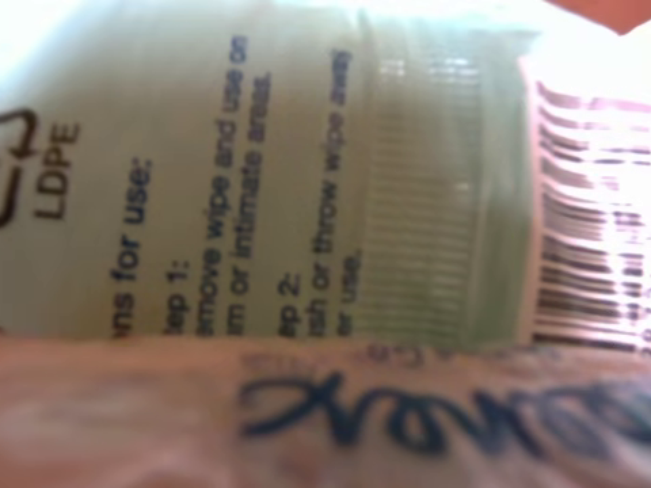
Prompt: Tell me the distance between the camera and the point at 41,323.
Response: 9.4 cm

Prompt: depth of the point at 575,263
Response: 12.6 cm

Prompt: depth from camera for the point at 263,243
Response: 10.1 cm

Prompt: What depth would a depth sensor at the camera report for the point at 430,248?
Response: 11.2 cm

